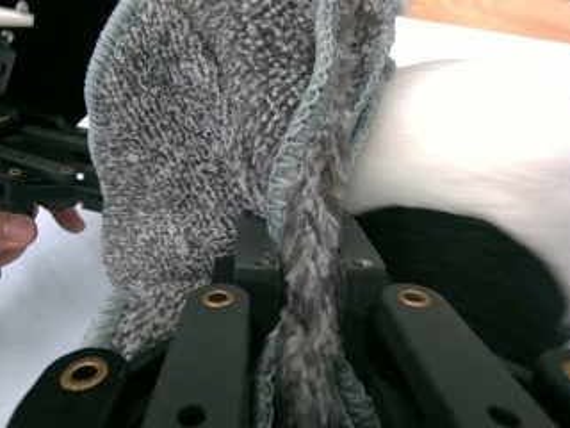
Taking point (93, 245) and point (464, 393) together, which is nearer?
point (464, 393)

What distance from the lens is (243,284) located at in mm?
78

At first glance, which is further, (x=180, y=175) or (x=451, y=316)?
(x=180, y=175)

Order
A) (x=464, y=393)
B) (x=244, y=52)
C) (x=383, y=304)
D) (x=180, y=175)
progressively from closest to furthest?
1. (x=464, y=393)
2. (x=383, y=304)
3. (x=244, y=52)
4. (x=180, y=175)

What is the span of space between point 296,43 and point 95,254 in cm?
30.8

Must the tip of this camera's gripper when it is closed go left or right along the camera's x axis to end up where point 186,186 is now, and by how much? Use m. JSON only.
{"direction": "left", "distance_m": 0.033}

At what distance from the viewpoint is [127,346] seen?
93 millimetres

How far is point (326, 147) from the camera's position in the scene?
84 millimetres

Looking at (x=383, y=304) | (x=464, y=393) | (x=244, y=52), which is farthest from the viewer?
(x=244, y=52)

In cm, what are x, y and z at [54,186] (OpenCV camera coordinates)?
(-11.6, -1.4, 18.7)

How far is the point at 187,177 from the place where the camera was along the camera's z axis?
12.0cm

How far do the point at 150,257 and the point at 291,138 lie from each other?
0.067m

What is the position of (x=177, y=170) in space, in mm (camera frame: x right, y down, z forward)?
(-35, -14, 122)

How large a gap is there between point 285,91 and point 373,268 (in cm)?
4.5

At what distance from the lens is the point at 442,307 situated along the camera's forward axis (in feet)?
0.233

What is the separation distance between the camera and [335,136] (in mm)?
84

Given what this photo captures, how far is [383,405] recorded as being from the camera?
66 millimetres

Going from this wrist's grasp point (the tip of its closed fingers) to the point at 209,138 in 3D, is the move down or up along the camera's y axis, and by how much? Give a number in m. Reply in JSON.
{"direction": "up", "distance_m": 0.029}

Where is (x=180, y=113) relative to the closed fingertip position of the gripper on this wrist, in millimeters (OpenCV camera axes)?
(-34, -37, 4)

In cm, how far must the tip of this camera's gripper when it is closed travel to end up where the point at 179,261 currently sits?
3.6

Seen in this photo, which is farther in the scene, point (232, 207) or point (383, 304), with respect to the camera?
point (232, 207)

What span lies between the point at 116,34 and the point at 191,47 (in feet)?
0.086

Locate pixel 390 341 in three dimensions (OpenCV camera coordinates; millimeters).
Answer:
(18, 22, 68)

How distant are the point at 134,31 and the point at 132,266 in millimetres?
74

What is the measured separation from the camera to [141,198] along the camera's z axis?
0.131 meters

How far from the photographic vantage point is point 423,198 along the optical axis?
10.3cm

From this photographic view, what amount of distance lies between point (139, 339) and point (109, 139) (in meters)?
0.071
